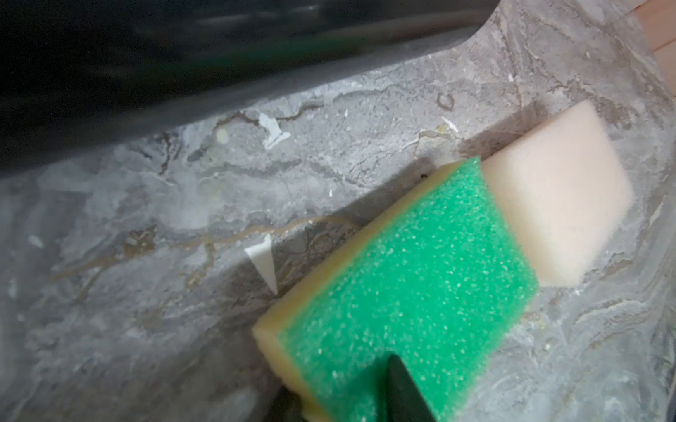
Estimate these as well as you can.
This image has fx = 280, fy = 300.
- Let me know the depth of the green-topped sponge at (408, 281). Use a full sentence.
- From the viewpoint of this photo, the green-topped sponge at (408, 281) is 9.7 cm away.
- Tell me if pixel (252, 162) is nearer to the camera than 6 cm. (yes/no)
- No
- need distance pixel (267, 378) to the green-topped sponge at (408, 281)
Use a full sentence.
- The straight-line distance between pixel (267, 378) and the green-topped sponge at (408, 281) is 5.7 cm.
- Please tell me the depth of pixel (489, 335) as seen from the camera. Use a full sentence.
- Pixel (489, 335) lies at roughly 10.9 cm from the camera.
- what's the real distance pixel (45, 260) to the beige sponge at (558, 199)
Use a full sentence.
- The distance of pixel (45, 260) from the beige sponge at (558, 199) is about 20.5 cm.
